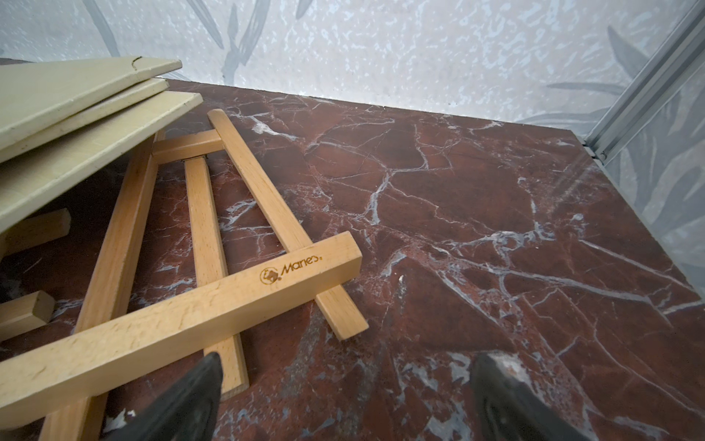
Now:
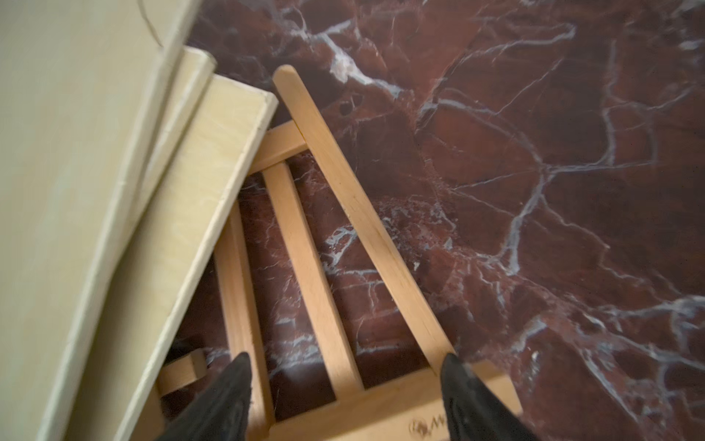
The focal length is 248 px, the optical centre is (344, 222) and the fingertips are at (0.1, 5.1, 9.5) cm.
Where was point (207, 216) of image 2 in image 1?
[125, 133]
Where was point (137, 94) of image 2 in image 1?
[108, 80]
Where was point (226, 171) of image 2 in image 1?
[152, 117]
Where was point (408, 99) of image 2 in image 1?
[301, 141]
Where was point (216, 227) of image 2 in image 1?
[130, 138]
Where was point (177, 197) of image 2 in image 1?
[107, 129]
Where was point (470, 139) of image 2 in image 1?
[340, 158]
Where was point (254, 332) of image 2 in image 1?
[129, 257]
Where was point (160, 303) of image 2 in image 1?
[52, 173]
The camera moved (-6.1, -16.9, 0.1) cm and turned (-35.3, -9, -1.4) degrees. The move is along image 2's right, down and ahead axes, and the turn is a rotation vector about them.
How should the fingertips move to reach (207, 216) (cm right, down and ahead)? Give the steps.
In image 1: (125, 133)
Lens distortion: small
With the camera's turn undone = (125, 133) rotated by (35.3, 9, 1.4) degrees = (94, -97)
Parallax in y = -97 - 216 = -313 px
Pixels from centre = -97 - 222 = -319 px
Depth = (focal length × move down - pixels from centre × move ahead) / parallax = (248 × (-16.9) - (-319) × 0.1) / (-313) = (-4191.2 - (-31.9)) / (-313) = -4159.3 / (-313) = 13.3 cm
Right of the camera = (x - centre x) × depth / focal length = (207 - 344) × 13.3 / 248 = -7.3 cm
Down from the camera = (y - centre y) × depth / focal length = (216 - 222) × 13.3 / 248 = -0.3 cm
Offset = (right, down, depth) - fingertips = (-7.3, -0.3, 13.3) - (0.1, 5.1, 9.5) = (-7.4, -5.4, 3.8) cm
Between the fingers? no
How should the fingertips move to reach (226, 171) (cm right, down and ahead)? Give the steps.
In image 1: (152, 117)
Lens distortion: small
With the camera's turn undone = (152, 117) rotated by (35.3, 9, 1.4) degrees = (114, -139)
Parallax in y = -139 - 171 = -310 px
Pixels from centre = -139 - 222 = -361 px
Depth = (focal length × move down - pixels from centre × move ahead) / parallax = (248 × (-16.9) - (-361) × 0.1) / (-310) = (-4191.2 - (-36.1)) / (-310) = -4155.1 / (-310) = 13.4 cm
Right of the camera ≈ -6.4 cm
Down from the camera ≈ -2.6 cm
Offset = (right, down, depth) - fingertips = (-6.4, -2.6, 13.4) - (0.1, 5.1, 9.5) = (-6.5, -7.7, 3.9) cm
Between the fingers? no
